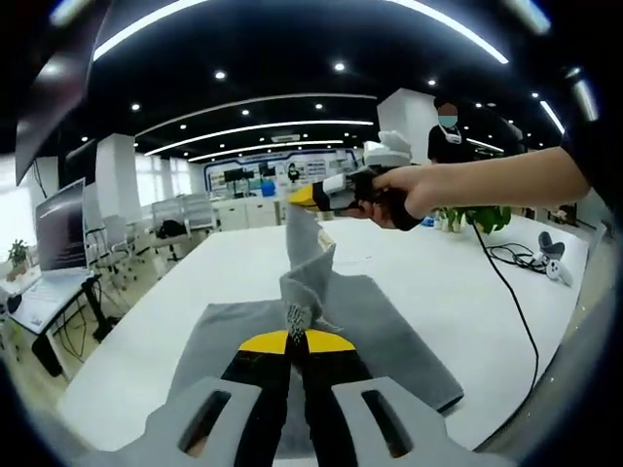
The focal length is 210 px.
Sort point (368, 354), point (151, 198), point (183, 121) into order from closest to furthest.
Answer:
point (368, 354) < point (183, 121) < point (151, 198)

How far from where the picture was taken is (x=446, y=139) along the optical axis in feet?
4.32

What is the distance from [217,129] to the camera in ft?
15.49

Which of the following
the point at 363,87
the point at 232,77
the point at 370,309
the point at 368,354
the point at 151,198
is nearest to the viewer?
the point at 368,354

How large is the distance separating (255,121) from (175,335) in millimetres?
5564

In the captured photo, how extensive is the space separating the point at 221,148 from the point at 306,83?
3.36 meters

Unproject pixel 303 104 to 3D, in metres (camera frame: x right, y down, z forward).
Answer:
(-0.048, -3.062, 4.101)

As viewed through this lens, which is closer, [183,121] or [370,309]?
[370,309]

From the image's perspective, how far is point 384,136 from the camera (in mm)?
260

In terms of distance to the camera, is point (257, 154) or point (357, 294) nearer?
point (357, 294)

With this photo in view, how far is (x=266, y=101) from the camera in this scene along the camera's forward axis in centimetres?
377.6

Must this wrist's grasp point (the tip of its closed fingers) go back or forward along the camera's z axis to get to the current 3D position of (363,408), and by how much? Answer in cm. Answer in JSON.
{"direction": "back", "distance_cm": 7.9}

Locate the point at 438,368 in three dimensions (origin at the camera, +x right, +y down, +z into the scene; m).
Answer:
(0.194, 0.192, 0.207)

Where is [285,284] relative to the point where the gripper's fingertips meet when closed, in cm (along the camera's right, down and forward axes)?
(-1.1, -1.6, 2.0)

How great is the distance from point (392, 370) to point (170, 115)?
4975 mm

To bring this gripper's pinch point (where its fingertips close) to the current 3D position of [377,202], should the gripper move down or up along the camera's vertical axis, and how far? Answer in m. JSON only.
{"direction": "up", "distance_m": 0.095}

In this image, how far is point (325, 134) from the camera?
5503 millimetres

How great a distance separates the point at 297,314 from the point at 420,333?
0.29 metres

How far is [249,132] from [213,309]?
575.7 centimetres

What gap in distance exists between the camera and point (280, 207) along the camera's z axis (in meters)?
2.98

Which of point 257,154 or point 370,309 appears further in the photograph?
point 257,154

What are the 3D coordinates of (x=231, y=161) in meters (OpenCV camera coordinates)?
(-2.080, -2.089, 5.281)

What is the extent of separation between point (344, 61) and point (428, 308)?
3538mm

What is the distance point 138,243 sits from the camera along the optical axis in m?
2.67

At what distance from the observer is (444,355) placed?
22.6 centimetres

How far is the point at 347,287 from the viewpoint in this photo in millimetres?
474

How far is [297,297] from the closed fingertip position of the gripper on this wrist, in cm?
1.4
